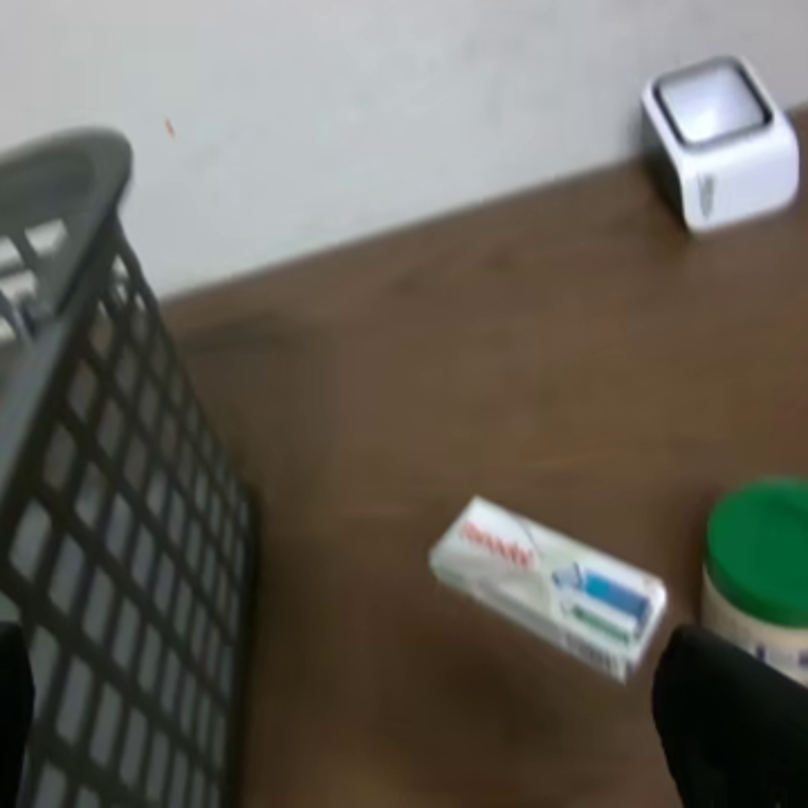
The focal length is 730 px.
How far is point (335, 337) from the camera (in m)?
0.640
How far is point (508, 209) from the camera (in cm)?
68.7
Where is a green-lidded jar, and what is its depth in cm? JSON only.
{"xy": [791, 568], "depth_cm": 30.5}
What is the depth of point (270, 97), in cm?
63.5
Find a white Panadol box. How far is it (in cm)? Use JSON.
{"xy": [566, 591], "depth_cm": 38.5}
